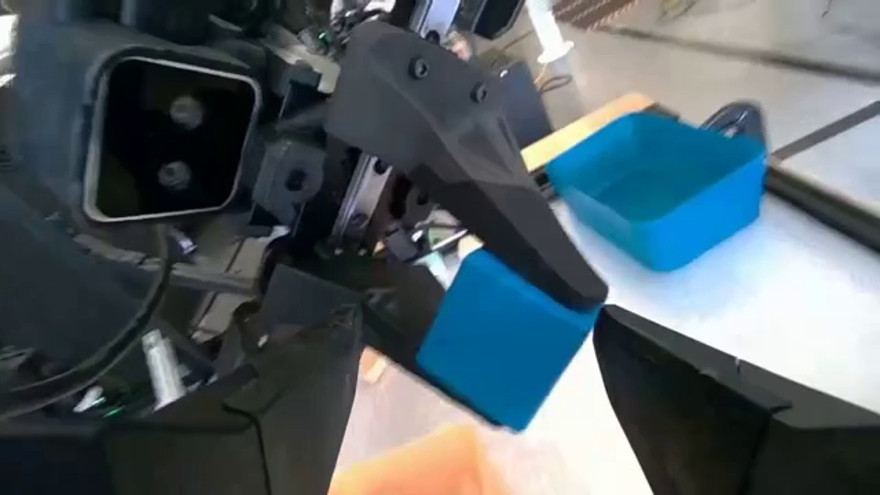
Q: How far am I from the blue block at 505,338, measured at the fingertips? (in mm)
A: 9 millimeters.
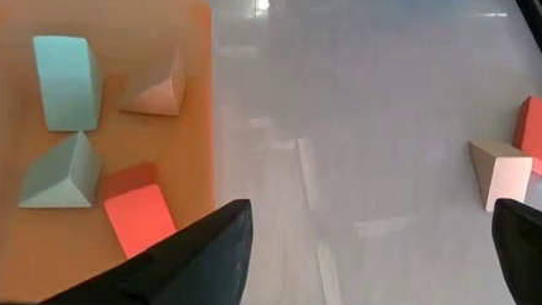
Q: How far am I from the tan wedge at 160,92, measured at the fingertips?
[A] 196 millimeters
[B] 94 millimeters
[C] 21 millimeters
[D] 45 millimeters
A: A
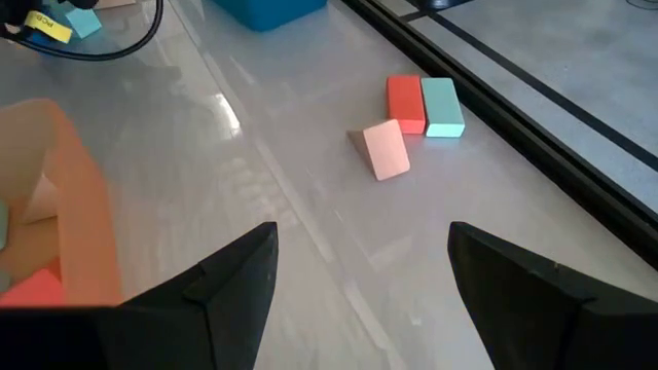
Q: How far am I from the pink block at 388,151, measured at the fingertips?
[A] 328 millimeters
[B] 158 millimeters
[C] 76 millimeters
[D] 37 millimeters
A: B
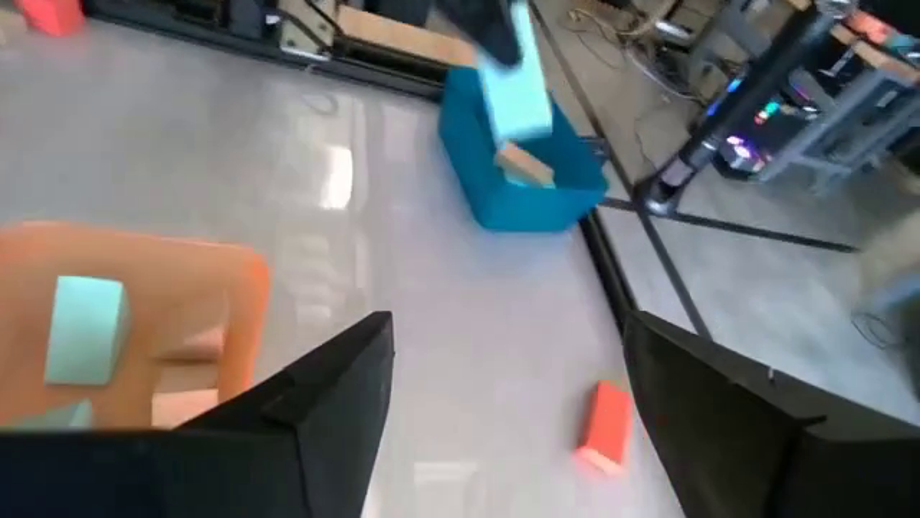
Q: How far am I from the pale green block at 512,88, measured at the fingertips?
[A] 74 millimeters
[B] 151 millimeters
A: B
